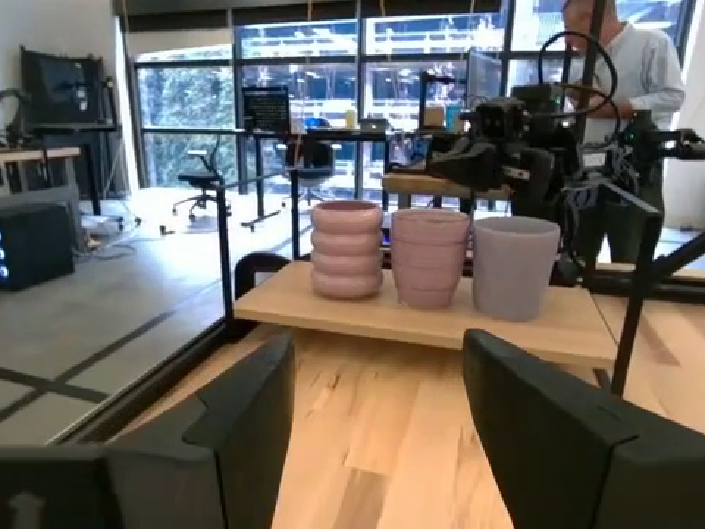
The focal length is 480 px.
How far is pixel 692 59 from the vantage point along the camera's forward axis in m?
3.655

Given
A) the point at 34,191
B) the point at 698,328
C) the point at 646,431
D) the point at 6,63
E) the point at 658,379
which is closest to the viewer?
the point at 646,431

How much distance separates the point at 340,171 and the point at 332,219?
3875 millimetres

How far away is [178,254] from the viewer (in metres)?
3.589

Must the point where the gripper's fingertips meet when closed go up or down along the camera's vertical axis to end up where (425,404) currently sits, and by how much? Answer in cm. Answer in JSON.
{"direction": "down", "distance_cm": 10.9}

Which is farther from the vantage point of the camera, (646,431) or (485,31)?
(485,31)

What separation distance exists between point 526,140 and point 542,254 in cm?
21.3

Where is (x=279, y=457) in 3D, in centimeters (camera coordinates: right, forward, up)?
(-1.4, 8.7, -3.6)

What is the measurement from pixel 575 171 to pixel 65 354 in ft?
7.290

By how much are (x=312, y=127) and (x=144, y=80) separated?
190.4cm

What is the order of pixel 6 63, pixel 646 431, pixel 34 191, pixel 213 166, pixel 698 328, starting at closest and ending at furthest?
pixel 646 431 → pixel 698 328 → pixel 34 191 → pixel 6 63 → pixel 213 166

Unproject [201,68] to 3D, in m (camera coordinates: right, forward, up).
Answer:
(-1.399, 4.355, 1.816)

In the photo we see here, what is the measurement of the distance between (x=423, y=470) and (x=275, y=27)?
435.2cm

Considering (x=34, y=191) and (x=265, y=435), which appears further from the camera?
(x=34, y=191)

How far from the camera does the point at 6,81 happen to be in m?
3.539

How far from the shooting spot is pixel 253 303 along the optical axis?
548 mm

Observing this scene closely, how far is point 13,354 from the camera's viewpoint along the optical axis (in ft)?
6.851

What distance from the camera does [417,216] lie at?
1.807 ft

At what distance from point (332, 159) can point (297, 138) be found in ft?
1.474

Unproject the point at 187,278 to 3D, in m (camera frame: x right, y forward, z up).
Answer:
(-1.105, 3.127, -0.094)

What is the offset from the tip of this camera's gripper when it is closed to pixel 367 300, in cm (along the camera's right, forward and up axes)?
(1.2, 45.4, -2.2)

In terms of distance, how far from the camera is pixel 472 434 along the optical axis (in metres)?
0.401

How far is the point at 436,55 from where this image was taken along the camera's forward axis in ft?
12.472

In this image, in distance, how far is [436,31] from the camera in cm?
375.4

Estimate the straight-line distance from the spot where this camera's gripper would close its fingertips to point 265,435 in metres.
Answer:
0.039

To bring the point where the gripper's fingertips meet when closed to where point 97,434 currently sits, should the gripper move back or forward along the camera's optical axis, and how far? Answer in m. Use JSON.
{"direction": "forward", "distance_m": 0.259}

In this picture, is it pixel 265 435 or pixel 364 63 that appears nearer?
pixel 265 435
